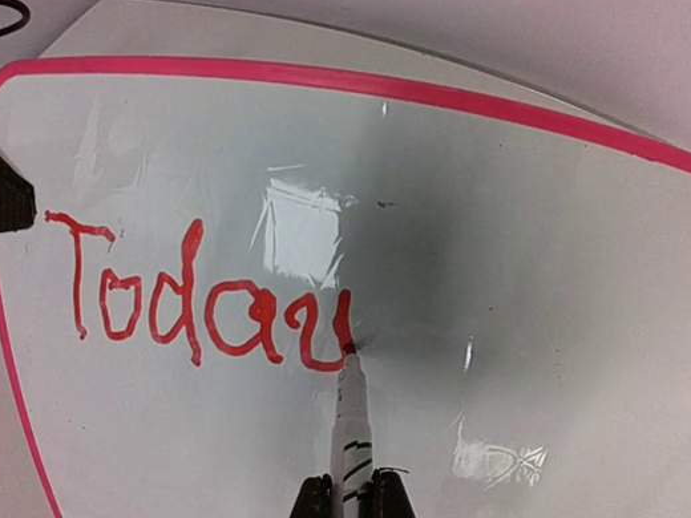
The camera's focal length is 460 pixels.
Camera distance of the red handwritten lettering at pixel (186, 308), in centimeters? Return JSON.
=> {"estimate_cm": 15.0}
From the camera, how far is the spot at (229, 425), in centimeters? Return JSON.
=> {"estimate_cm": 16.4}
What is the direct line distance between the red handwritten lettering at pixel (186, 308) and the spot at (558, 24), in centimeters? Return JSON.
=> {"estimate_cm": 42.3}
The spot at (83, 509) and the spot at (558, 24): which one is nearer to the camera? Return JSON.
=> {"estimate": "spot at (83, 509)"}
Distance of the spot at (16, 375) from the lens, in centimeters? Return JSON.
=> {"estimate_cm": 17.9}
What's the distance from my viewpoint to the spot at (165, 255), in centimeters? Return JSON.
=> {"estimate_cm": 14.5}
what is distance of the spot at (334, 446) to the camera
In centimeters, please. Return JSON.
=> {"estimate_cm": 10.5}
how far away is the spot at (643, 246) from the camera in this shot
In centimeters, please. Return JSON.
=> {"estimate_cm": 11.8}
